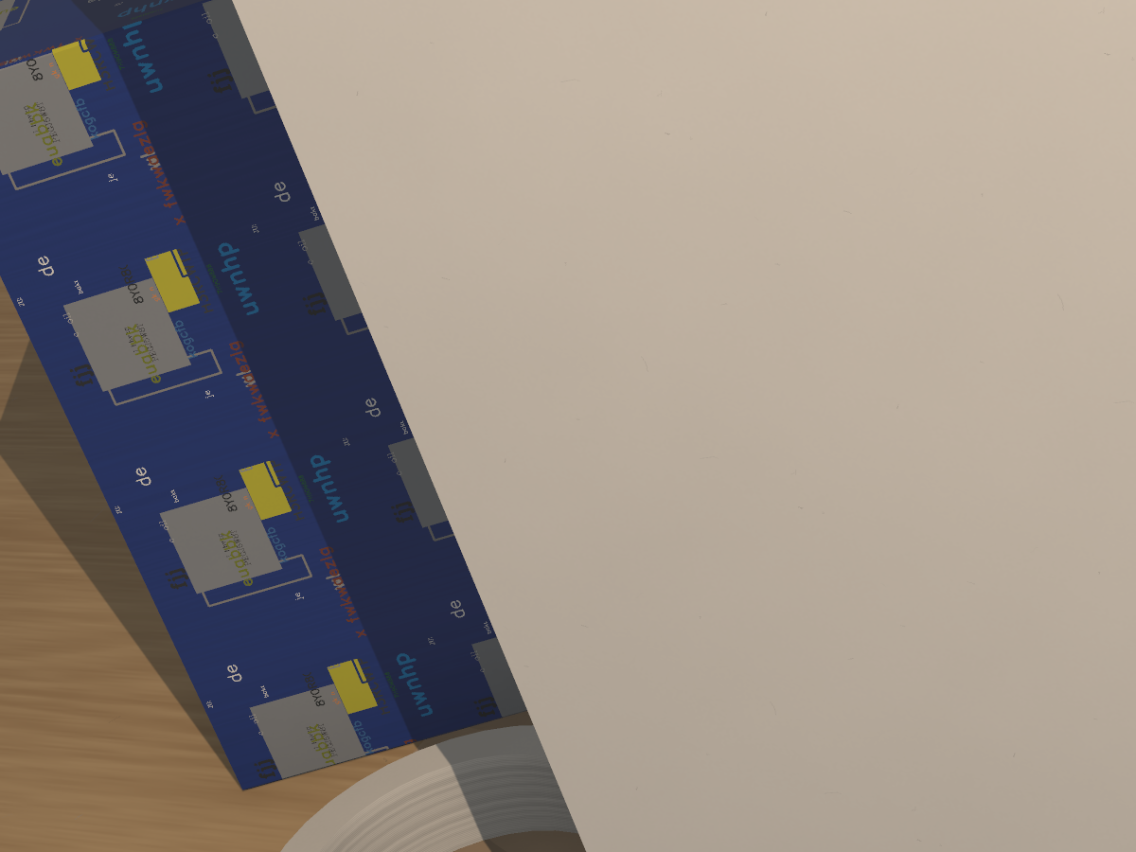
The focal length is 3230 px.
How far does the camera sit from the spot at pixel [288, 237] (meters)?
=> 0.792 m
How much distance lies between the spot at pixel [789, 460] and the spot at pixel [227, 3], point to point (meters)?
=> 0.249 m
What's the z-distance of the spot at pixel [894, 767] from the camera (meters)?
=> 0.604 m
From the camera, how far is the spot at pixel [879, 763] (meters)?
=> 0.605 m
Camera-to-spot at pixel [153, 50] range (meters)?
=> 0.770 m
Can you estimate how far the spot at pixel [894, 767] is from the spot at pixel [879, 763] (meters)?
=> 0.003 m
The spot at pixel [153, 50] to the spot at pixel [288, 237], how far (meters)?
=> 0.057 m
